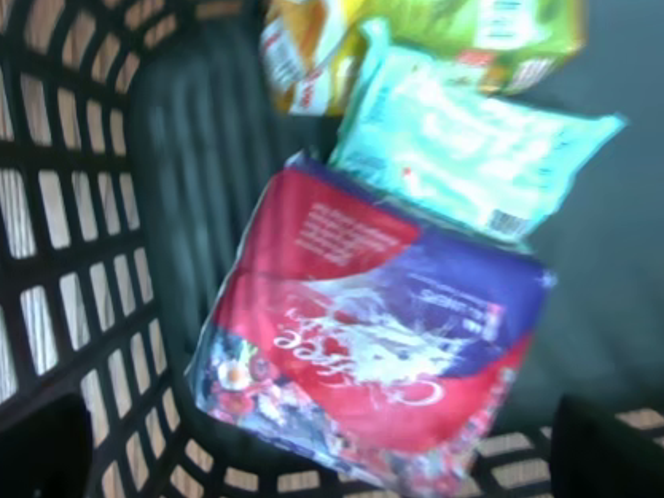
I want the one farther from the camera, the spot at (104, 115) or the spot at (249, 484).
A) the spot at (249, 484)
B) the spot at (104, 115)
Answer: A
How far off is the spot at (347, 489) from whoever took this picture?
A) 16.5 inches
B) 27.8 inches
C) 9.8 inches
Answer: C
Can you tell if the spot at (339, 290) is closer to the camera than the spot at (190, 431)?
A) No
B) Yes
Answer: B
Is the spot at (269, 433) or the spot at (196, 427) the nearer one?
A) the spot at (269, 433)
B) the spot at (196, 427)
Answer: A
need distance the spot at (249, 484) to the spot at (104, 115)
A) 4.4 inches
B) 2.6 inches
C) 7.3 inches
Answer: C
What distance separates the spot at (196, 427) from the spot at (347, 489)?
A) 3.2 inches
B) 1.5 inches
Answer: A
